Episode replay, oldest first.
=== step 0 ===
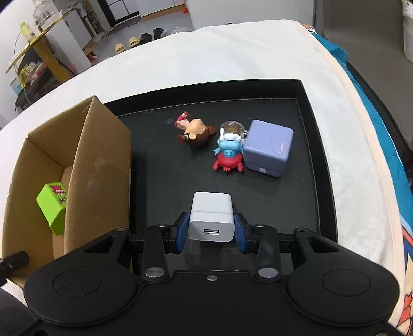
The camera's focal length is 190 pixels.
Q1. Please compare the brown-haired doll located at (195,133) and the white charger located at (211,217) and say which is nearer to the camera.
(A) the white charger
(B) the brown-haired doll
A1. A

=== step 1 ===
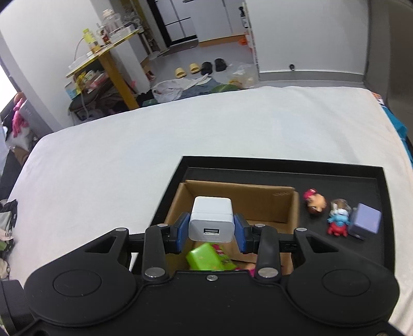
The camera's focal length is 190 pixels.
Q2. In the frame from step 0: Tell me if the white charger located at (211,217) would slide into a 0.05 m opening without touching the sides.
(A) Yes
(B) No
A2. A

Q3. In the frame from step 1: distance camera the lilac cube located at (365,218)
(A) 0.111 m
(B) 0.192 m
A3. B

